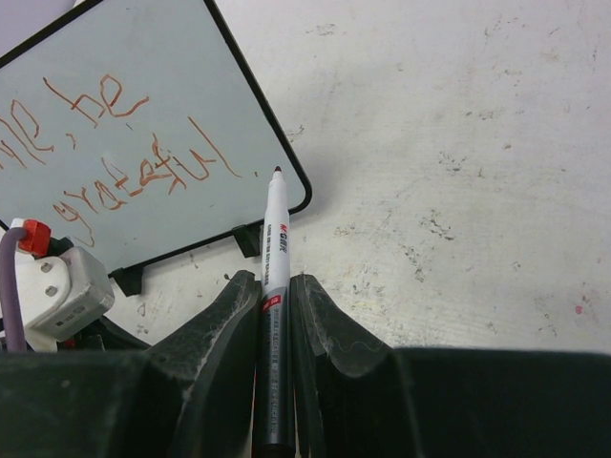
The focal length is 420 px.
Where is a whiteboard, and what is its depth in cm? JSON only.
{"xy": [110, 137], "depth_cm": 33.3}
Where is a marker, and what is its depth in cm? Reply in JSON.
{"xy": [273, 410], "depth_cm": 9.4}
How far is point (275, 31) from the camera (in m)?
0.50
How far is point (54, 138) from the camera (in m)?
0.34
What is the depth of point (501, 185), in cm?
31.3
